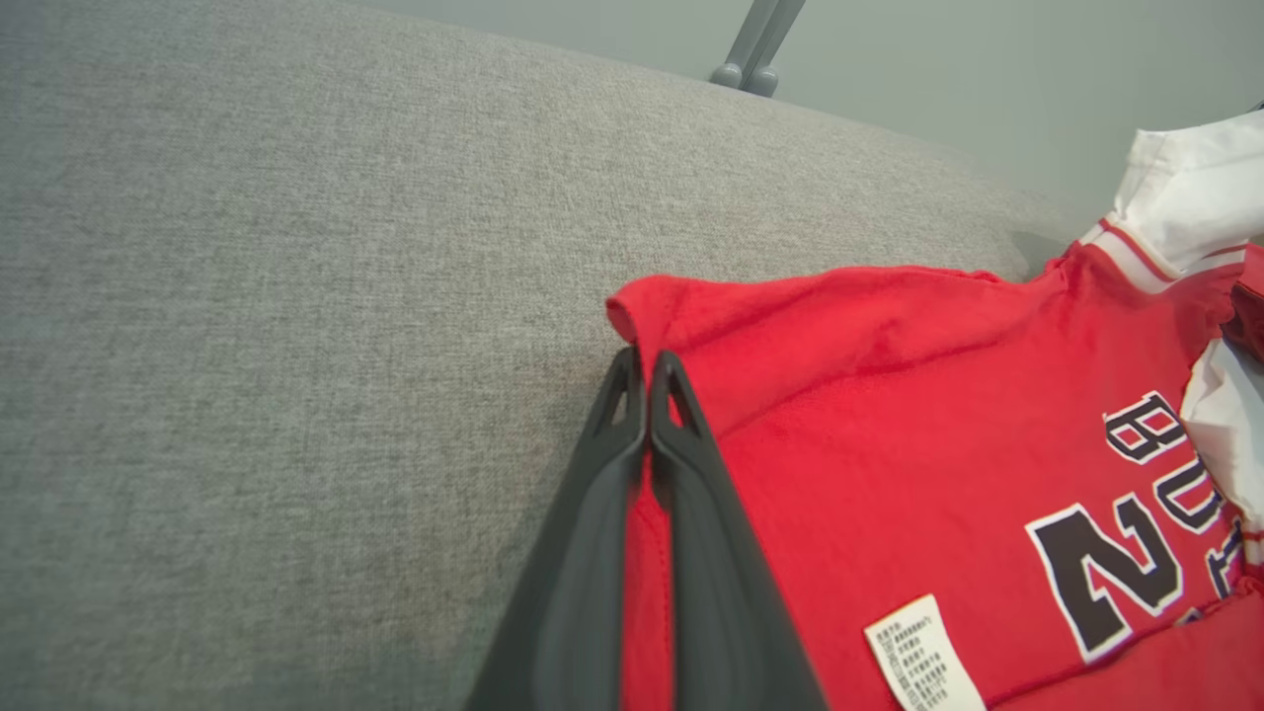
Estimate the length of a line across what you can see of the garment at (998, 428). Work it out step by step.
Actual size ≈ 13.7 cm
Edges: (952, 270), (1071, 676)
Apparent size = sqrt((1071 - 952)^2 + (676 - 270)^2) = 423 px
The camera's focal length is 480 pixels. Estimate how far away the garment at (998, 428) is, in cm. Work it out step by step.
Depth = focal length * actual size / apparent size = 480 * 13.7 / 423 = 15.5 cm
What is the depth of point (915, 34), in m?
0.589
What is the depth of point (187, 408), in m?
0.101
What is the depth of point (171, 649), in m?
0.081
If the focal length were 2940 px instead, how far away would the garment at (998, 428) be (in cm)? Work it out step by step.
Depth = focal length * actual size / apparent size = 2940 * 13.7 / 423 = 95.2 cm
